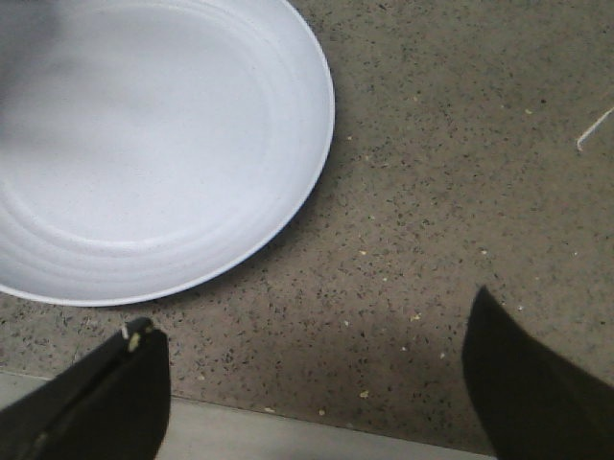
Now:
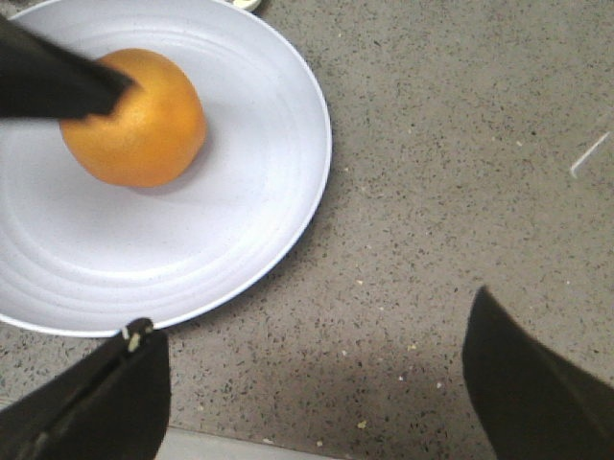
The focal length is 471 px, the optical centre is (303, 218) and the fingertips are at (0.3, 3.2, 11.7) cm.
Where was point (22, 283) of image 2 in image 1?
[17, 252]
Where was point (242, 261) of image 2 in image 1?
[242, 230]
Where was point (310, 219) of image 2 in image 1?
[311, 189]
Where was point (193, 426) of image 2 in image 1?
[194, 396]
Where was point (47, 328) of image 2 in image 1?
[44, 297]
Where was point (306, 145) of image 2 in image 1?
[308, 112]
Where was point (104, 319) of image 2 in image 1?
[102, 289]
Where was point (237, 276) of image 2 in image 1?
[237, 246]
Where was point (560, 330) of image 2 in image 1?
[567, 301]
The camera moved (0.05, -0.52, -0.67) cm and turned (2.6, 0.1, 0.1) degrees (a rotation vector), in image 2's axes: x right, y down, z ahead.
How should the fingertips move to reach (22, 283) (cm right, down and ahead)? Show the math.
Same point in image 1: (17, 252)
Lens distortion: small, but the parallax is too slight for a reliable depth
Estimated depth ~ 24.1 cm
Right of the camera ~ -14.2 cm
Down from the camera ~ 3.3 cm
From the fingertips = (right, down, depth) - fingertips = (-14.2, 3.3, 24.1) - (0.3, 3.2, 11.7) = (-14.5, 0.1, 12.4) cm
Between the fingers? no
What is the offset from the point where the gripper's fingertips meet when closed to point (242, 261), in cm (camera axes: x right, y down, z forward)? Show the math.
Same point in image 1: (242, 230)
Lens distortion: small
Without the rotation = (242, 230) rotated by (-2.6, -0.1, -0.1) degrees = (241, 252)
Shift in y = 252 - 261 = -9 px, too small to triangulate
Estimated depth ~ 25.2 cm
Right of the camera = (x - centre x) * depth / focal length = (242 - 303) * 25.2 / 471 = -3.3 cm
Down from the camera = (y - centre y) * depth / focal length = (261 - 218) * 25.2 / 471 = 2.3 cm
From the fingertips = (right, down, depth) - fingertips = (-3.3, 2.3, 25.2) - (0.3, 3.2, 11.7) = (-3.6, -0.9, 13.5) cm
Between the fingers? no
